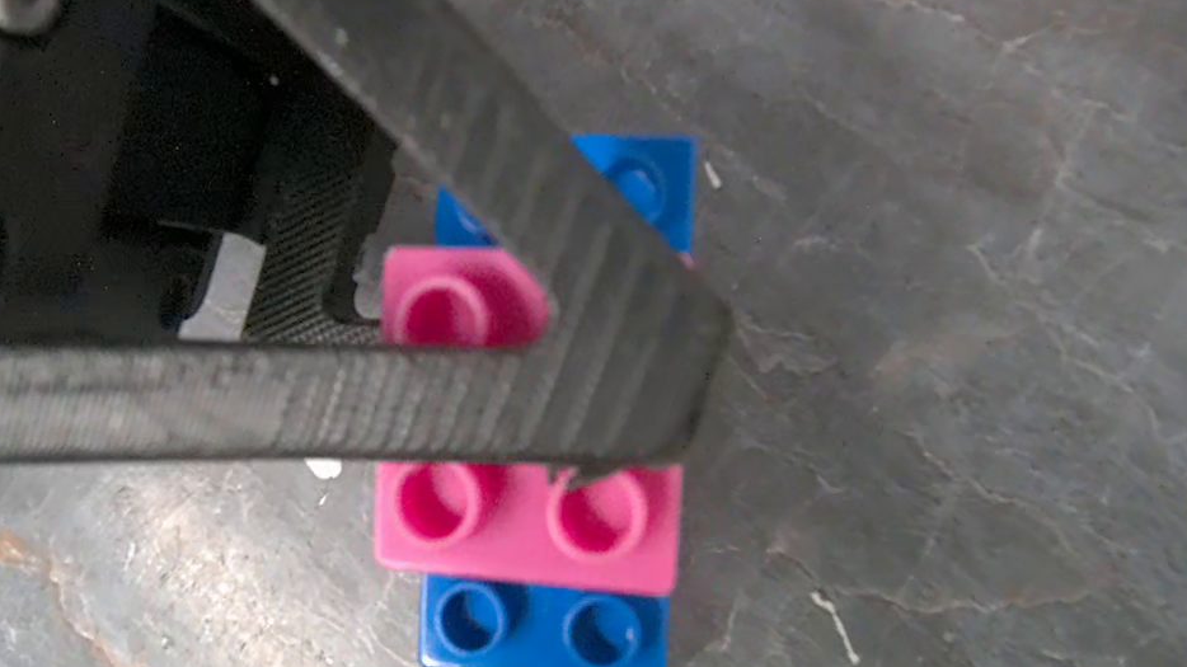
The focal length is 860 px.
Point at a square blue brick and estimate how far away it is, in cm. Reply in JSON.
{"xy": [531, 633], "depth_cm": 9.8}
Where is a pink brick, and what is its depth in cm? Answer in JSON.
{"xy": [472, 522], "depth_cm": 8.4}
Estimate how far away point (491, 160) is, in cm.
7.2
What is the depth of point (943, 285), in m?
0.173
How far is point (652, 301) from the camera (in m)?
0.075
